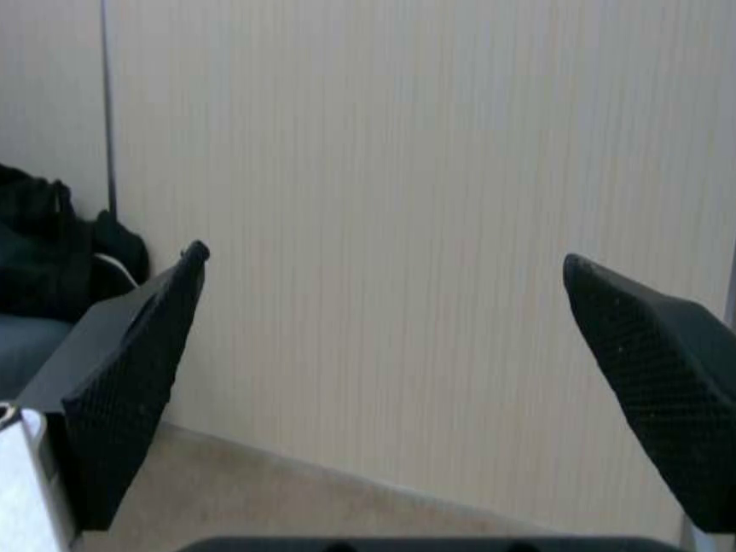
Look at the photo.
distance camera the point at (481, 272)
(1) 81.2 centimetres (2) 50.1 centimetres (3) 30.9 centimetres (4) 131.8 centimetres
(1) 81.2 centimetres
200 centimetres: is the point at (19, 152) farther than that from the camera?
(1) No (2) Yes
(1) No
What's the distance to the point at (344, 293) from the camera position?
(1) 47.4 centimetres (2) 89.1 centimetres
(2) 89.1 centimetres
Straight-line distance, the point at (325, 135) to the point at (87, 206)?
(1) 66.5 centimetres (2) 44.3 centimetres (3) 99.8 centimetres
(1) 66.5 centimetres
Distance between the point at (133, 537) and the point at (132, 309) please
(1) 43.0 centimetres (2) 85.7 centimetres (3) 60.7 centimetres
(2) 85.7 centimetres
